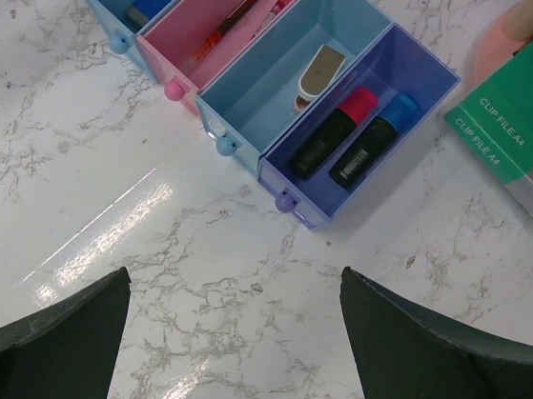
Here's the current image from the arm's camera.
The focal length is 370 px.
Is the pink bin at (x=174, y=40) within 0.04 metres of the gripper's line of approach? no
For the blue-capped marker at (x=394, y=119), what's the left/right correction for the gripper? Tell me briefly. 0.152 metres right, approximately.
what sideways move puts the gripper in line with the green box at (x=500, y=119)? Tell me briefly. Roughly 0.233 metres right for the green box at (x=500, y=119).
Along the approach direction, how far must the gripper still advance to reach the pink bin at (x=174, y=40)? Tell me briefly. About 0.281 metres.
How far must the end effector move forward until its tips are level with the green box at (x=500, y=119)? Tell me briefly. The green box at (x=500, y=119): 0.201 metres.
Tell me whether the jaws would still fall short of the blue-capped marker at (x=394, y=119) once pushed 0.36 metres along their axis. no
